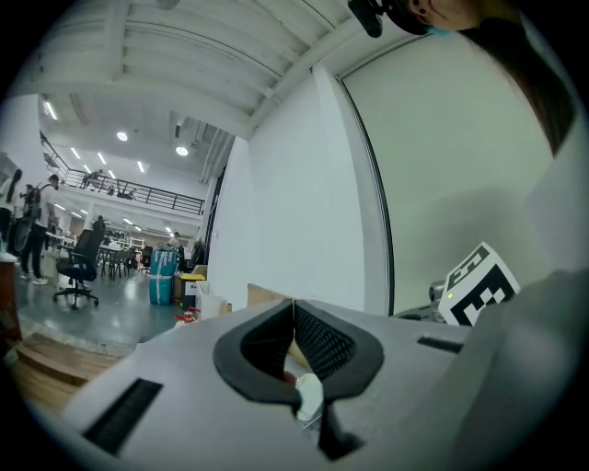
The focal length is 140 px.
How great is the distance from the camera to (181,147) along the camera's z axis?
4.082 metres

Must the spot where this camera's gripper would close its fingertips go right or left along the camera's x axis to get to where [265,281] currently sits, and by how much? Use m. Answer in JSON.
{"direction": "left", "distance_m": 0.154}

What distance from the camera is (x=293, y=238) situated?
58.8cm

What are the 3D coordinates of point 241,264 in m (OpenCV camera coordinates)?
(-0.385, 0.232, 0.983)

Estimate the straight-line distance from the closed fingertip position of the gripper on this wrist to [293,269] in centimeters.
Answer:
45.1

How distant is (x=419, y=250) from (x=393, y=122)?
2.119ft

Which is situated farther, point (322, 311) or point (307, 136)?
point (307, 136)

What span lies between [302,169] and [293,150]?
217 mm

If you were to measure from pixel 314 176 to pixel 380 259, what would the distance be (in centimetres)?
42.0

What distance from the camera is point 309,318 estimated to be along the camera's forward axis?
3.33 inches

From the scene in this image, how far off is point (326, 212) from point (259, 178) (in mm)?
756

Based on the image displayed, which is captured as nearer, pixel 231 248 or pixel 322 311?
pixel 322 311

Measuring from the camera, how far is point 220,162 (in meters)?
5.279

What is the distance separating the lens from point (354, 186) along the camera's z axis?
386 mm

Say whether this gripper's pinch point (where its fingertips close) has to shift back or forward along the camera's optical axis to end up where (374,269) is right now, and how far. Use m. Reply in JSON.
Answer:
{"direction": "forward", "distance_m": 0.271}

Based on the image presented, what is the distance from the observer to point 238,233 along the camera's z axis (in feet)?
3.790

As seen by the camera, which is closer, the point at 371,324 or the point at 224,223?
the point at 371,324

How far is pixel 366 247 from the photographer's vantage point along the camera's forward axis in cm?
35.7

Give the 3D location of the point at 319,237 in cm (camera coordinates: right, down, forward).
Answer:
(9.2, 1.5, 47.2)

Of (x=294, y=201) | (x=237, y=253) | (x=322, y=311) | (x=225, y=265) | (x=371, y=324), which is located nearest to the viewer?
(x=371, y=324)

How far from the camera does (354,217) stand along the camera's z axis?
1.232 ft

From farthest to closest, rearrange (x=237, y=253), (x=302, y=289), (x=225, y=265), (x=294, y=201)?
1. (x=225, y=265)
2. (x=237, y=253)
3. (x=294, y=201)
4. (x=302, y=289)

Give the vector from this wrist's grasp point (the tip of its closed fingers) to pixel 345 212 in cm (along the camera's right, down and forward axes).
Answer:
(15.1, -11.9, 29.4)

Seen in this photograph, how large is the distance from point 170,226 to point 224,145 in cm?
408.5

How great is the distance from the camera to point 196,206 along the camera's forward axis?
226.92 inches

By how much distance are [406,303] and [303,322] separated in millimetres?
538

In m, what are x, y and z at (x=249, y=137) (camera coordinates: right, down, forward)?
(-0.594, -1.318, 1.632)
